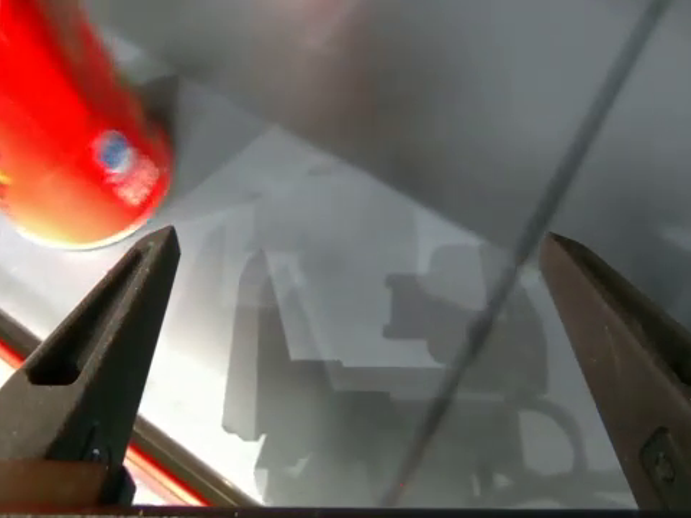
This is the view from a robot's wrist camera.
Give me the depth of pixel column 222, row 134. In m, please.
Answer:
About 0.215 metres from the camera.
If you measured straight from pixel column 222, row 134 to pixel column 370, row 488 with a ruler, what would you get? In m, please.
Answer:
Around 0.160 metres.
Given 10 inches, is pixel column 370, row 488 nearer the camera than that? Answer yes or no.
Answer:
yes
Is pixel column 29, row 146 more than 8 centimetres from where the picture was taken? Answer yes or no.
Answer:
yes
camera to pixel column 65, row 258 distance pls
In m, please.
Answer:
About 0.190 metres.
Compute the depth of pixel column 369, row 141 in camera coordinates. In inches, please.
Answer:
Maybe 8.5 inches.
